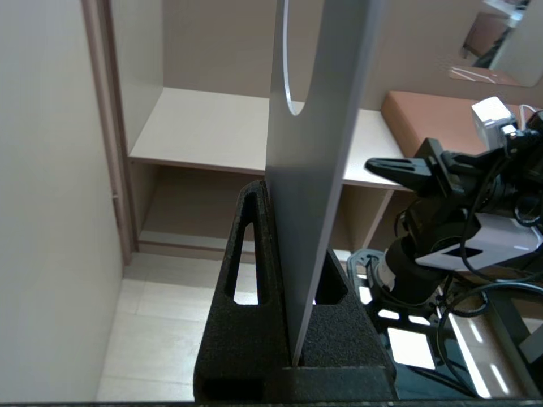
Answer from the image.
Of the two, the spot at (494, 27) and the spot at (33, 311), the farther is the spot at (494, 27).
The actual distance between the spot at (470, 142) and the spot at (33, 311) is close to 1.3 m.
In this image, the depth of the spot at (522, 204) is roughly 0.4 m.
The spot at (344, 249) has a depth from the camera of 1.4 m.
